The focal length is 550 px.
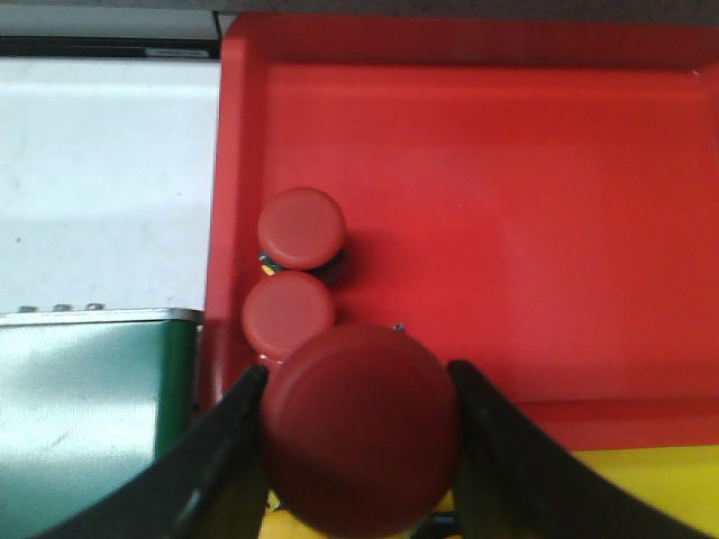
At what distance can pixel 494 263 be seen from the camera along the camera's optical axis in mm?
323

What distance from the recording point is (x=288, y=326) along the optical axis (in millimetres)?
228

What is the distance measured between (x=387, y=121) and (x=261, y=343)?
0.589ft

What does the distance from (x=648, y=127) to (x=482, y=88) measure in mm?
109

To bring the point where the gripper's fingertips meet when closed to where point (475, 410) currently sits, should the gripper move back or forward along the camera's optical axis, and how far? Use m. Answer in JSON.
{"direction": "back", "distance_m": 0.025}

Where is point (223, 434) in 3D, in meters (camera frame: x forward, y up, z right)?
(0.085, -0.027, -0.020)

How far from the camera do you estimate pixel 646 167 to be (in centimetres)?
34.8

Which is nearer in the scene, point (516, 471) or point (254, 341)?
point (516, 471)

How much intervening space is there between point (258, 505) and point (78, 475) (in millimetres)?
156

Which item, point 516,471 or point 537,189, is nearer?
point 516,471

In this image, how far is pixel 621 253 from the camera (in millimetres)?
330

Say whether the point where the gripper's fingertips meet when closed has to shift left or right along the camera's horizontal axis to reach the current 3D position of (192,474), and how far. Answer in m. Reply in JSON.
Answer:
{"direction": "left", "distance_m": 0.025}

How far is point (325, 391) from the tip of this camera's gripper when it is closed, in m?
0.03

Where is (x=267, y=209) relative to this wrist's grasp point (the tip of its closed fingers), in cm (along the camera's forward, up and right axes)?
(12.9, 5.3, -4.2)

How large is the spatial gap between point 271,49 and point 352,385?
293 mm

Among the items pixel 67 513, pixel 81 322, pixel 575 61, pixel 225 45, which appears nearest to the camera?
pixel 67 513

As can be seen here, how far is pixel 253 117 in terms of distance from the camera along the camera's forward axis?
32.7 cm

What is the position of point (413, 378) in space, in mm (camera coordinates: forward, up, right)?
(96, -21, 10)

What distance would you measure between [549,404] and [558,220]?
10.9 cm

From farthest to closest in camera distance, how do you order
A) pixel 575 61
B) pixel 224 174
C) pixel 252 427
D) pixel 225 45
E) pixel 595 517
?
pixel 575 61 > pixel 225 45 > pixel 224 174 > pixel 252 427 > pixel 595 517

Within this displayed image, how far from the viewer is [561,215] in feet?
1.10

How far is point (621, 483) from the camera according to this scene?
29.1 cm

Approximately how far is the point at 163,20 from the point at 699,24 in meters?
0.31

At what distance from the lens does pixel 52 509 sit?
0.697ft

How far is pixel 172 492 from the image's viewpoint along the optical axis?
70 mm

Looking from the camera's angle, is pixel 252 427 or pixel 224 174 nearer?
pixel 252 427

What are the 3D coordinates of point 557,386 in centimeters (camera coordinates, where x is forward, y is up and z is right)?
(30.2, -7.1, 11.0)
